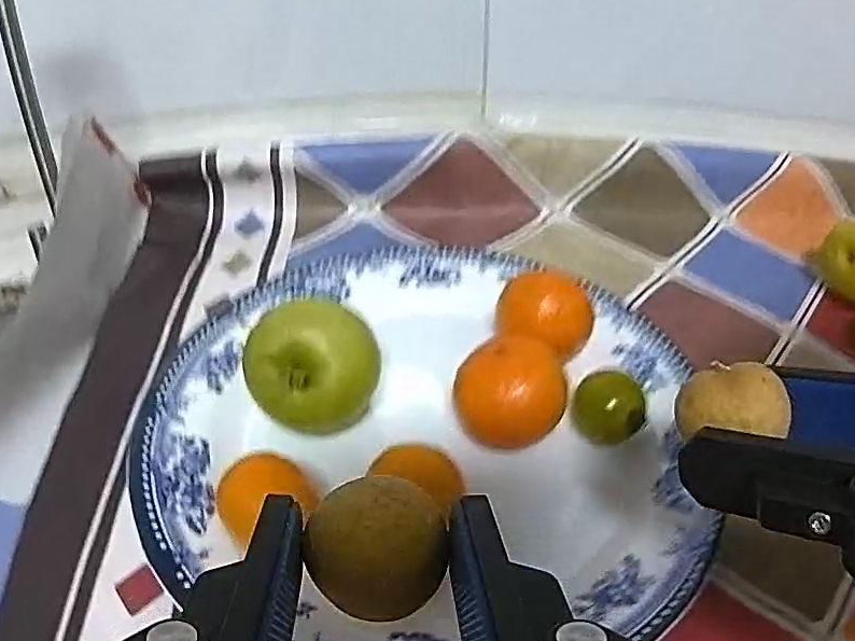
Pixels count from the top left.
Prompt: If a function returns true when its first argument is nearer the camera, does `check(the brownish-yellow round fruit at (379, 535), the green fruit at (606, 399))` return true?
Response: yes

Prompt: Which is safer from a crop that removes the top part of the photo, the green fruit at (606, 399) or the brownish-yellow round fruit at (379, 535)?
Response: the brownish-yellow round fruit

Prompt: Using a heat-style depth colormap where near is light and far is dark, would the green fruit at (606, 399) or the brownish-yellow round fruit at (379, 535) be the lighter patch? Answer the green fruit at (606, 399) or the brownish-yellow round fruit at (379, 535).
Response: the brownish-yellow round fruit

